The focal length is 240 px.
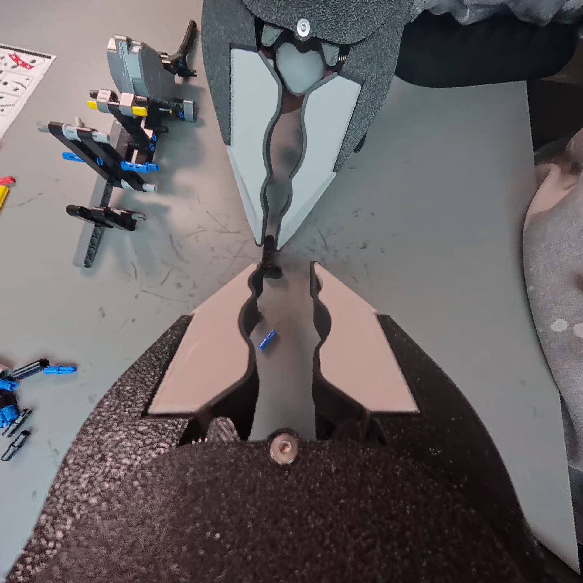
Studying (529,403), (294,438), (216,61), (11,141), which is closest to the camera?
(294,438)

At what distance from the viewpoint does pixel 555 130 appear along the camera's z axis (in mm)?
296

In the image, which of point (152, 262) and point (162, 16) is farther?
point (162, 16)

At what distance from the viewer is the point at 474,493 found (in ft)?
0.159

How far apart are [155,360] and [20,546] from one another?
172 mm

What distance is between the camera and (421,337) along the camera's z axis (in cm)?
17.0

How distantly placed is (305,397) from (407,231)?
0.145 metres

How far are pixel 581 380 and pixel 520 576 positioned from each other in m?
0.177

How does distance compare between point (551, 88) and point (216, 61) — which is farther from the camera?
point (551, 88)

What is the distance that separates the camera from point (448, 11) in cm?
21.0

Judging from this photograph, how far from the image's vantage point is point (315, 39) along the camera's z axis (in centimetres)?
11.2

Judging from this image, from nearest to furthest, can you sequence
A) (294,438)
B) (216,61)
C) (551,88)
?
(294,438), (216,61), (551,88)

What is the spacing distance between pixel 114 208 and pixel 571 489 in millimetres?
378

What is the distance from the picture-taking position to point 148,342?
0.167m

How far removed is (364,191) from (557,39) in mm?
234

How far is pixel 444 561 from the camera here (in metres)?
0.038

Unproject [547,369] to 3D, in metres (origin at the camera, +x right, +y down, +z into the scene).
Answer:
(0.173, 0.053, 0.165)

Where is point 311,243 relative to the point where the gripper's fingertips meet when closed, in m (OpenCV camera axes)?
(0.016, -0.022, 0.035)

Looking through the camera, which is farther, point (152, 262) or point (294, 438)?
point (152, 262)

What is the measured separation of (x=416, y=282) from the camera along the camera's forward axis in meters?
0.180

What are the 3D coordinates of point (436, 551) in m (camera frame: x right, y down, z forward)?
(0.023, 0.042, 0.039)

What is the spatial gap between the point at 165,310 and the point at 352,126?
164 mm

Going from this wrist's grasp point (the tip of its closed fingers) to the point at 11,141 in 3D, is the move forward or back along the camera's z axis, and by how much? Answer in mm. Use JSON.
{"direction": "forward", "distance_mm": 54}

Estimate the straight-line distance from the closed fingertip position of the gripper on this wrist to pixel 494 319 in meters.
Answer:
0.150

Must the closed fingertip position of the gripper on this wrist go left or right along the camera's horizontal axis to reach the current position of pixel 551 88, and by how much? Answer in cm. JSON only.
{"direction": "right", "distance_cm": 32.7}

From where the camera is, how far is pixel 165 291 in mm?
176

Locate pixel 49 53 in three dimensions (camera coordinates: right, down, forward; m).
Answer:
(-0.230, -0.227, 0.233)
